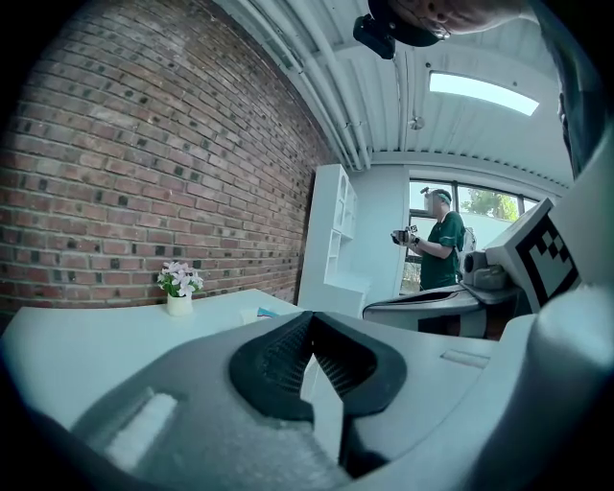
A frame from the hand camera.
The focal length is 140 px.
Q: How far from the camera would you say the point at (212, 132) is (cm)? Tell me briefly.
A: I'd say 54 cm.
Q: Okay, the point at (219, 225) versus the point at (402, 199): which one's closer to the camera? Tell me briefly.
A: Looks like the point at (219, 225).
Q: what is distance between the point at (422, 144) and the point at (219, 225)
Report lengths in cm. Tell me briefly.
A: Roughly 290 cm.
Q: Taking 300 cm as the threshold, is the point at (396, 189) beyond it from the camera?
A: Nope
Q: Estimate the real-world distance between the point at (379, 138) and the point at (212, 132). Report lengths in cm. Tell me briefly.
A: approx 238 cm
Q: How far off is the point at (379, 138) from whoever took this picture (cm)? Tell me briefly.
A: Estimated at 187 cm.
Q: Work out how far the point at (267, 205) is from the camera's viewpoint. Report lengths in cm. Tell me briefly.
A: Its depth is about 97 cm.
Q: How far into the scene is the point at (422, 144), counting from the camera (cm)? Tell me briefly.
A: 167 cm.
